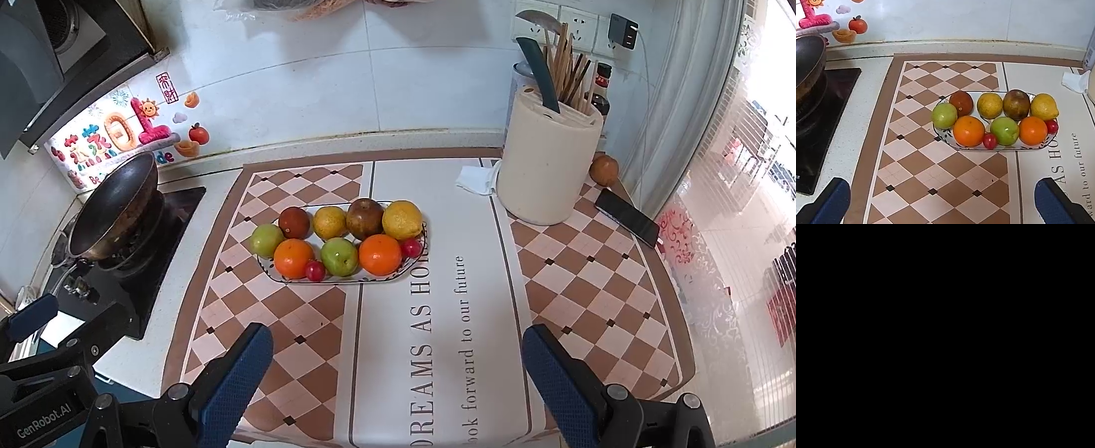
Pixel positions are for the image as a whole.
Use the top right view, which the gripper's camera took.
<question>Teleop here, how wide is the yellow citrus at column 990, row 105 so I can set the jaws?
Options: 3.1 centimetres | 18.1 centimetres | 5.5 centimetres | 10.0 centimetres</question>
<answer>5.5 centimetres</answer>
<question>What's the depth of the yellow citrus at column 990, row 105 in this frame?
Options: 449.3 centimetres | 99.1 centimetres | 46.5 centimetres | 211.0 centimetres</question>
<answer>46.5 centimetres</answer>
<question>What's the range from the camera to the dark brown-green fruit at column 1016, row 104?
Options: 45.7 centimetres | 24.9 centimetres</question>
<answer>45.7 centimetres</answer>
